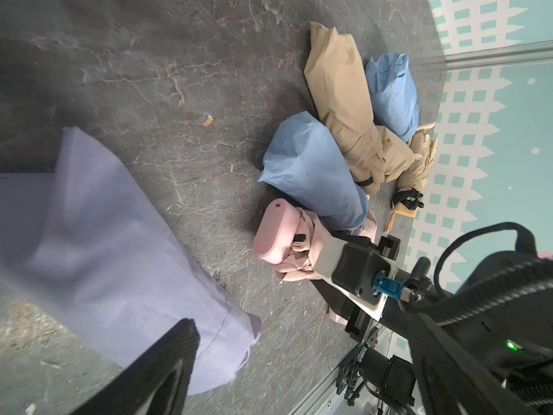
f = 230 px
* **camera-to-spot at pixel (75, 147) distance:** 9.0 centimeters
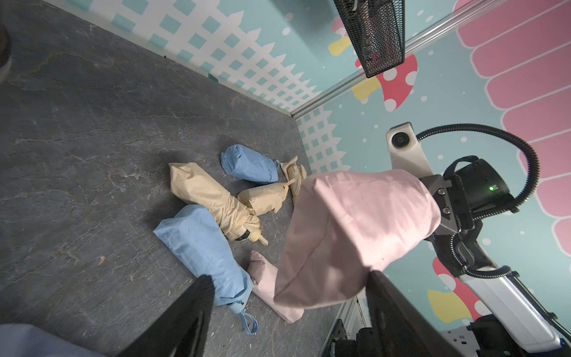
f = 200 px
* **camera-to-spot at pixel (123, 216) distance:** 26.1 centimeters
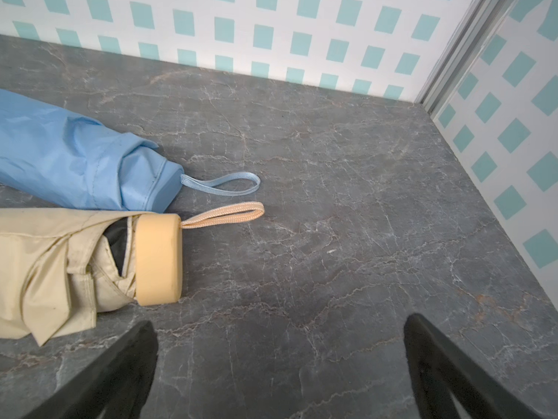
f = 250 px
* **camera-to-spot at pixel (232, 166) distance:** 26.0 centimeters
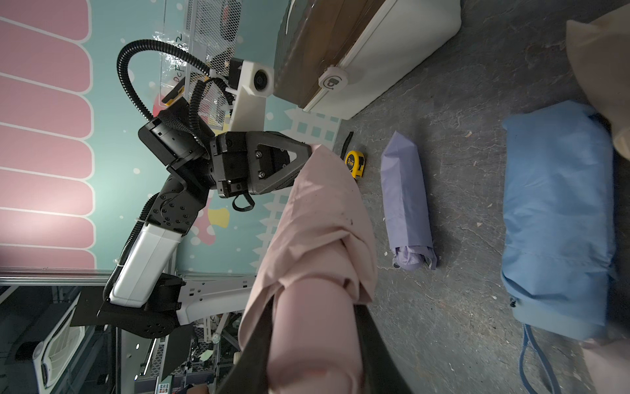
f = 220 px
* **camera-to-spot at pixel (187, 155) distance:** 29.4 centimeters
